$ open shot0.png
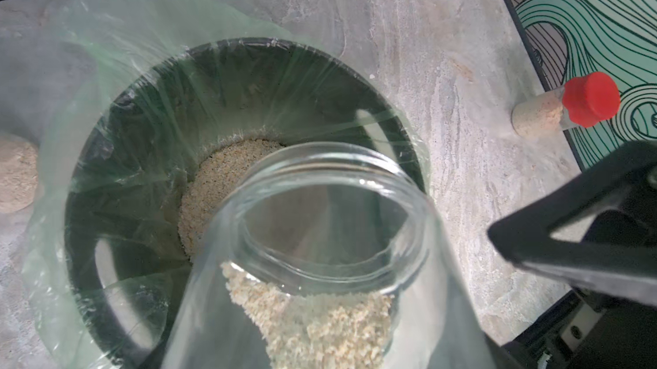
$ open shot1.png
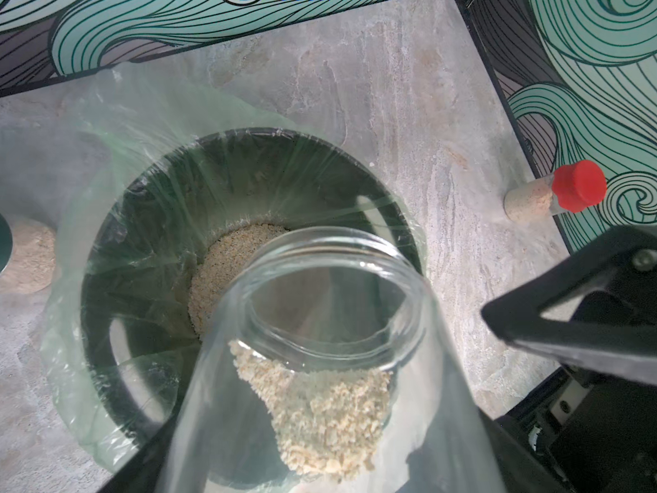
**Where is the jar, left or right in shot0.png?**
Right.

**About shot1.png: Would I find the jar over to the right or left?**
Right.

